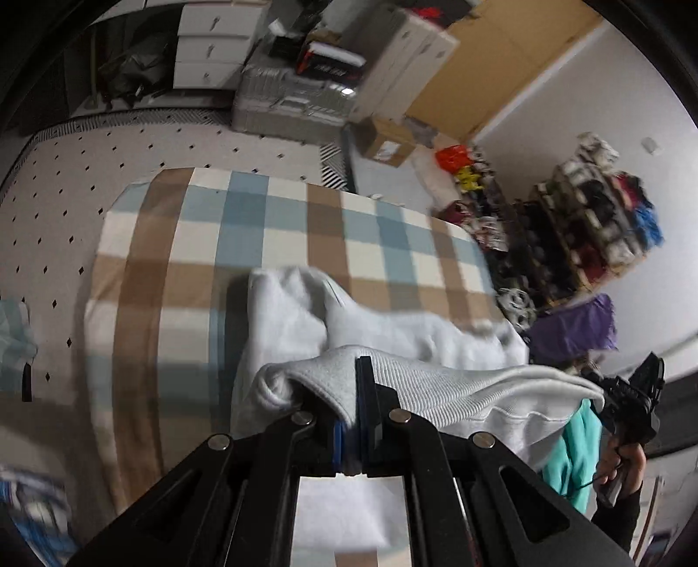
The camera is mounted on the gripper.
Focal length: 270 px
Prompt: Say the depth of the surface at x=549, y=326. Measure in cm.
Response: 101.9 cm

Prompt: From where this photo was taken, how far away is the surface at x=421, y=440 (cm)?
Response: 7.0 cm

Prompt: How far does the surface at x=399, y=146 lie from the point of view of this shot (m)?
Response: 1.012 m

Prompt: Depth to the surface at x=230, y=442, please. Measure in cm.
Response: 6.7 cm

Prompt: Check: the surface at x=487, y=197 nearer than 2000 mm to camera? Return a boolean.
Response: true

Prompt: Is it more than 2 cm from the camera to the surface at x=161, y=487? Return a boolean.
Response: true

